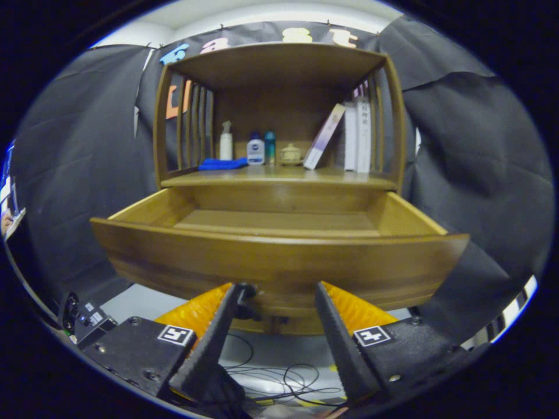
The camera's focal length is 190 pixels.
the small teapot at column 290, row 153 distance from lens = 57.5 cm
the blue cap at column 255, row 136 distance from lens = 59.8 cm
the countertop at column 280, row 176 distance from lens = 38.3 cm
